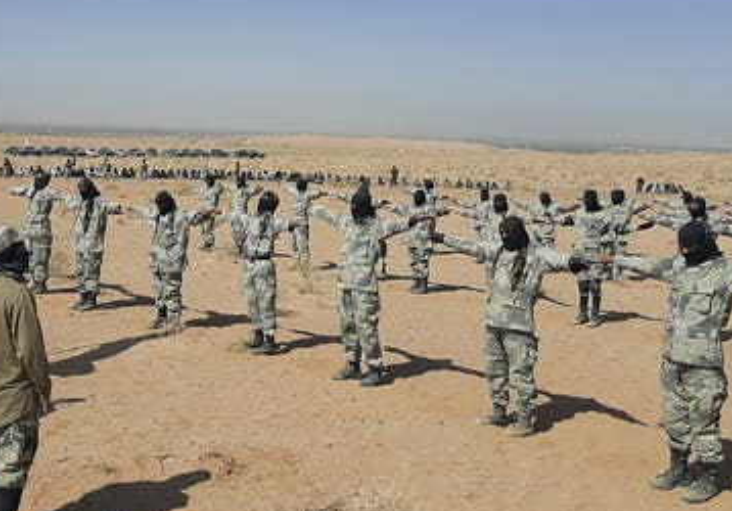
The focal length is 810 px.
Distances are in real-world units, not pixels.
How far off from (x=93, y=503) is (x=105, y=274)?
1157 centimetres

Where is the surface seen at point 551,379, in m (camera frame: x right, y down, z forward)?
(2.42, 1.63, 10.97)

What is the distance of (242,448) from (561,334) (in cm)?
745

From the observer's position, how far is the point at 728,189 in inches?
2018

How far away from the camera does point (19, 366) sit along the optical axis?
521 centimetres

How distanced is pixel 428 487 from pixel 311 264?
1336 centimetres

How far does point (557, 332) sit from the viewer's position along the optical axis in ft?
45.8

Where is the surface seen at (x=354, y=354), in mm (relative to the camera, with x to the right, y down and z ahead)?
(-158, 1261, 10352)

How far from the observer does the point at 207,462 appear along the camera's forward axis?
7.48m

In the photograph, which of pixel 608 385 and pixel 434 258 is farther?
pixel 434 258

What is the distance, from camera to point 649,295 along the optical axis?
18.1m

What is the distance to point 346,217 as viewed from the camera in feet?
34.1

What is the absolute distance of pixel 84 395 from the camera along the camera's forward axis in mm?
9281

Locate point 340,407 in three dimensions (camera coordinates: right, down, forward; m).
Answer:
(-0.31, 1.74, 9.31)

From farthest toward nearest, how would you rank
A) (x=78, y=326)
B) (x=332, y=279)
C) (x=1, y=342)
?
(x=332, y=279)
(x=78, y=326)
(x=1, y=342)

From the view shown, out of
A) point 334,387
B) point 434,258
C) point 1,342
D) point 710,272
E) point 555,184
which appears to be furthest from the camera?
point 555,184

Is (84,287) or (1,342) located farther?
(84,287)

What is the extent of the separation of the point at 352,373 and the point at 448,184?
38.3m

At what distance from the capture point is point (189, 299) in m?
15.4

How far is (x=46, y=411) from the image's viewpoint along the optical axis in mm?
5356

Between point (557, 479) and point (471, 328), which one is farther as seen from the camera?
point (471, 328)

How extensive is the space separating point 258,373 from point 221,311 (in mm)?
4049

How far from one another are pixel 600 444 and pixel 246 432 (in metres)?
3.58
